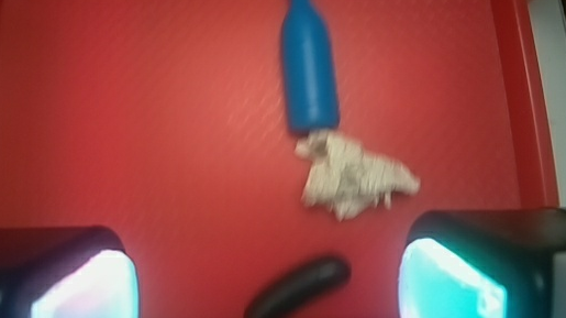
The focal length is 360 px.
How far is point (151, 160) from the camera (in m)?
0.258
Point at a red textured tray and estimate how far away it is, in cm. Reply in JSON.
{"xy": [121, 119], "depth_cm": 26.4}
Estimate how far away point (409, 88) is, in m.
0.256
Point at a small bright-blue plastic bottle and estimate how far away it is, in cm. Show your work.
Pixel: (308, 58)
Edges: (280, 53), (331, 47)
Apparent size = √((331 - 280)² + (53 - 47)²) = 51 px
Actual size ≈ 3.5 cm
Distance from the camera = focal length · actual size / apparent size = 360 · 3.5 / 51 = 24.7 cm
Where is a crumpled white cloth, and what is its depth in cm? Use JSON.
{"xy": [351, 173], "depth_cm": 23.1}
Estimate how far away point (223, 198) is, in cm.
25.0
